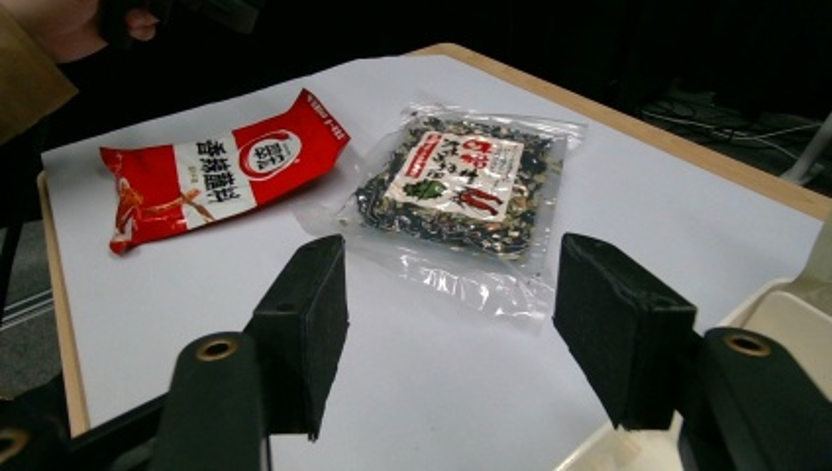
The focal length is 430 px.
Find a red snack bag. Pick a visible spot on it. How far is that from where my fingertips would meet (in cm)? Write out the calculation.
Where the fingertips would meet: at (449, 260), depth ≈ 11.2 cm
Red snack bag: at (191, 183), depth ≈ 39.1 cm
Ahead = object depth - fingertip depth = 39.1 - 11.2 = 27.9 cm
Right of the fingertips ≈ -21.5 cm
Down from the fingertips ≈ -5.5 cm
Total distance = √(ahead² + right² + down²) = √(27.9² + (-21.5)² + (-5.5)²) = 35.6 cm
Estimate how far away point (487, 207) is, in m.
0.346
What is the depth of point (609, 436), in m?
0.181
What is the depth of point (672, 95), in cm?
194.2
